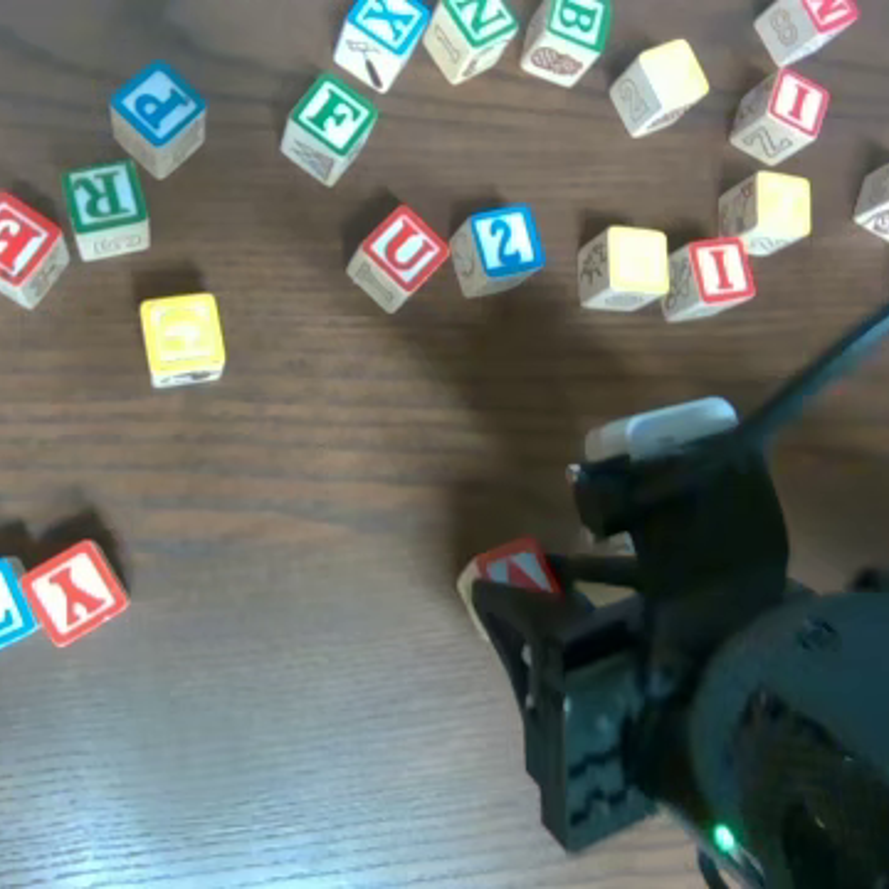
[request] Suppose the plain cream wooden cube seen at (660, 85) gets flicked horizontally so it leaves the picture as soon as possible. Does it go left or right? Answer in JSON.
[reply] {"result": "right"}
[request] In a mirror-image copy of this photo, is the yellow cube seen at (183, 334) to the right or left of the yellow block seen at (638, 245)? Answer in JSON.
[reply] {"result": "right"}
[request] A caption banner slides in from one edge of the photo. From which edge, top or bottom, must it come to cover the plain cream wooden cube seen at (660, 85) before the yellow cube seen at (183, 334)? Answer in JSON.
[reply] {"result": "top"}
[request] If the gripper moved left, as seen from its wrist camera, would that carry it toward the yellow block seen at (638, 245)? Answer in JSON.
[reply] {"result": "no"}
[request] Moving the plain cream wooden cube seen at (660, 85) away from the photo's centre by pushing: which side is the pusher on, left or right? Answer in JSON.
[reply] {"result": "left"}
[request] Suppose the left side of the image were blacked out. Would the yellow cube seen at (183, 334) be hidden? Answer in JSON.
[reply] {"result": "yes"}
